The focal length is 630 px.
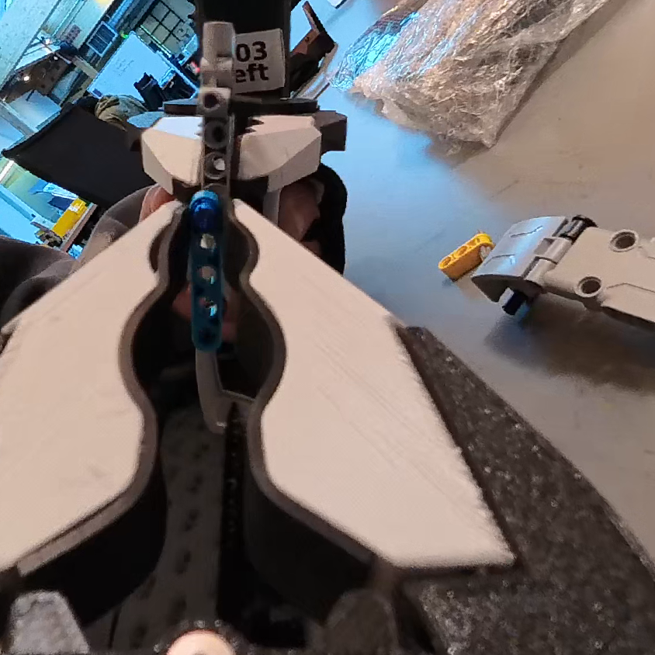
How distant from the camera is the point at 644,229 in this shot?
22.8cm

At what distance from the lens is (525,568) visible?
0.071 meters

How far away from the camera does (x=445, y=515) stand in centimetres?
7.4

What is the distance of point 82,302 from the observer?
0.095 m

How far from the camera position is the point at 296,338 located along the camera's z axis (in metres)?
0.094

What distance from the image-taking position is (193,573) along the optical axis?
24.7cm

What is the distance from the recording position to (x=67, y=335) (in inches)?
3.46
